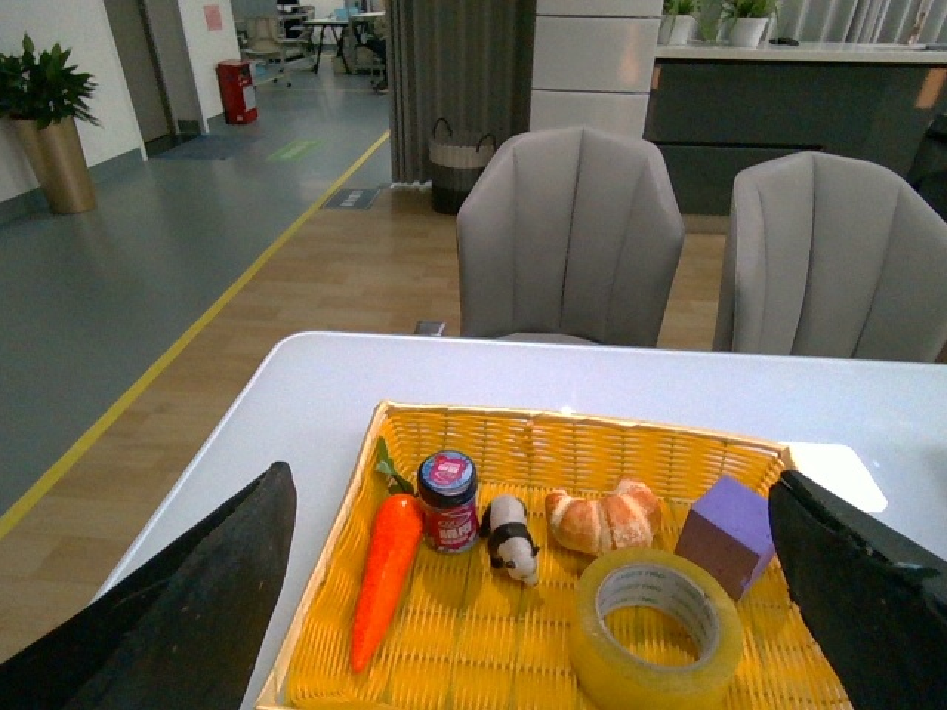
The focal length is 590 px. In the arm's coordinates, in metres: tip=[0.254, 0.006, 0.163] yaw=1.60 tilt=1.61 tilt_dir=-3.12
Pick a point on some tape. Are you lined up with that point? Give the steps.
Tape: at (659, 632)
Where the gripper would land if it went straight down: below the picture
Error right in the picture ≈ 0.141 m
Error up in the picture ≈ 0.212 m
Picture right, in the arm's axes = (cos(yaw), sin(yaw)) = (cos(1.60), sin(1.60)) = (-0.029, 1.000)
Picture up, in the arm's axes = (-sin(yaw), cos(yaw)) = (-1.000, -0.029)
Move = error right × picture right + error up × picture up = 0.141 × (-0.029, 1.000) + 0.212 × (-1.000, -0.029) = (-0.216, 0.135) m
Target = tip + move = (0.254, 0.006) + (-0.216, 0.135) = (0.038, 0.141) m
Length of the move = √((-0.216)² + 0.135²) = 0.255 m
Lined up (within 0.02 m)? 0.255 ≥ 0.02, so no
